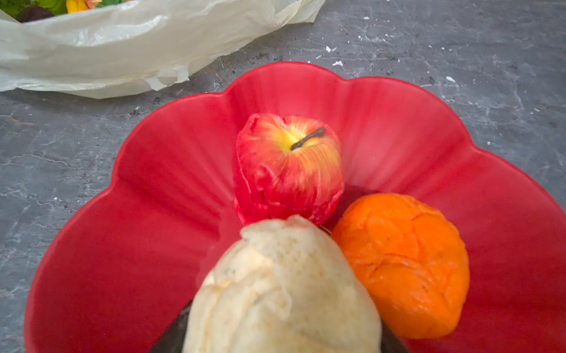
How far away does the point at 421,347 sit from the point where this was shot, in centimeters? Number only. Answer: 13.0
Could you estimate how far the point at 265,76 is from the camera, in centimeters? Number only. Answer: 18.1
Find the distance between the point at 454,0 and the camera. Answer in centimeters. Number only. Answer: 31.4
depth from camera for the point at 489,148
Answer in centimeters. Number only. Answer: 20.7
